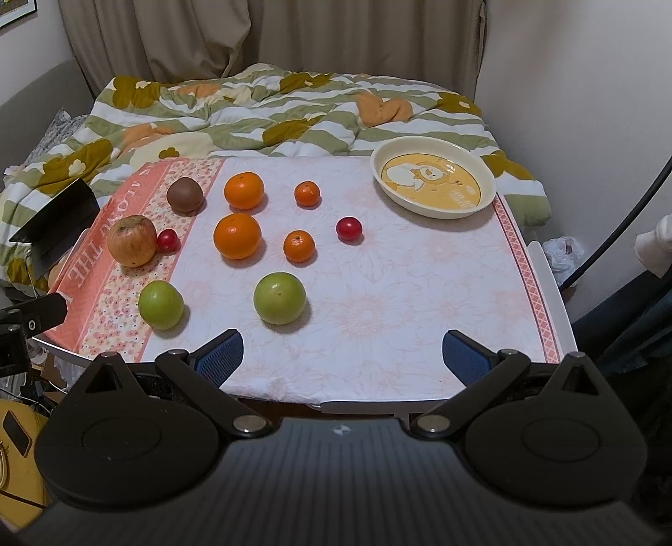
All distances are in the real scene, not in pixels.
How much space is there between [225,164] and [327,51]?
1176mm

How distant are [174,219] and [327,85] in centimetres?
99.9

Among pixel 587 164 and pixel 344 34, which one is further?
pixel 344 34

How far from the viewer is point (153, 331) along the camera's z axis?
1.002ft

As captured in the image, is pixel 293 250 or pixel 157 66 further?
pixel 157 66

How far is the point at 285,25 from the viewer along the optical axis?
3.816ft

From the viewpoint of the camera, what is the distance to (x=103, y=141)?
0.829m

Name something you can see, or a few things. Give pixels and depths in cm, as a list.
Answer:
- empty bowl [432, 180]: 47.3 cm
- green apple [279, 298]: 29.3 cm

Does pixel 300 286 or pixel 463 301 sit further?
pixel 463 301

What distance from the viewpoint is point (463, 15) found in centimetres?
106.4

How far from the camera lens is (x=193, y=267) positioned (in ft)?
1.198

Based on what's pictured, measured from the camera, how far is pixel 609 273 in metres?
0.586

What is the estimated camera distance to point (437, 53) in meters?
1.282

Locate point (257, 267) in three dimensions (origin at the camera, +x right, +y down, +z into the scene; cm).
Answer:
(-9.8, 1.1, 36.7)

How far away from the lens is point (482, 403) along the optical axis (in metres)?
0.062

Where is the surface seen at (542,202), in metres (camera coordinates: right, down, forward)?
(0.473, -0.132, 0.615)

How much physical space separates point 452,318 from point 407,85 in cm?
123.1

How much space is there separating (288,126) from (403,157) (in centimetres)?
51.3
